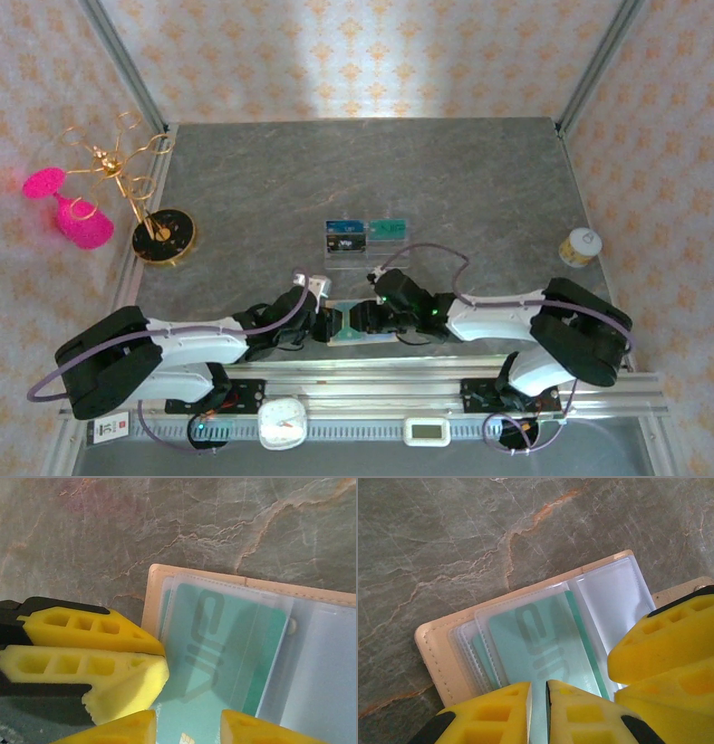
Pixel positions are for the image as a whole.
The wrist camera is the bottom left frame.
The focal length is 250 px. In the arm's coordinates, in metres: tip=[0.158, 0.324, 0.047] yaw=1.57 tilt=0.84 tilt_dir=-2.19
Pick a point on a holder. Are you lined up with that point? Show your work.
Holder: at (339, 668)
Going straight down, the gripper lands at: (224, 706)
Error right in the image ≈ 0.044 m
Error up in the image ≈ 0.021 m
Image right, in the arm's axes = (cos(yaw), sin(yaw)) = (cos(1.57), sin(1.57)) = (0.001, 1.000)
Image up, in the arm's axes = (-sin(yaw), cos(yaw)) = (-1.000, 0.001)
Move = error right × image right + error up × image up = 0.044 × (0.001, 1.000) + 0.021 × (-1.000, 0.001) = (-0.021, 0.044) m
Target = tip + move = (0.158, 0.324) + (-0.021, 0.044) = (0.137, 0.368) m
Length of the move = √((-0.021)² + 0.044²) = 0.049 m
Lined up (within 0.02 m)? 0.049 ≥ 0.02, so no
